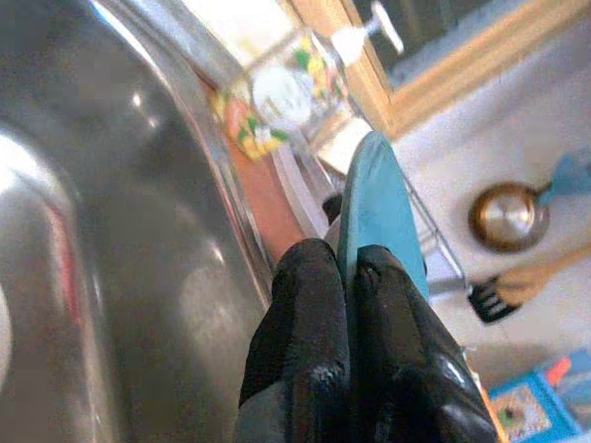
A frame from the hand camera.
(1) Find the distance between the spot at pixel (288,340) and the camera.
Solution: 0.062 meters.
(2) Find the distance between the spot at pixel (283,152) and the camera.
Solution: 0.479 meters.
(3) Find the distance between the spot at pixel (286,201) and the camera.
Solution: 0.448 meters.
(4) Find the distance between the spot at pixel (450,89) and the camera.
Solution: 0.723 meters.
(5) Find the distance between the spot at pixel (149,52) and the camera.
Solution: 0.322 meters.
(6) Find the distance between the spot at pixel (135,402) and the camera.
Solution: 0.280 meters.
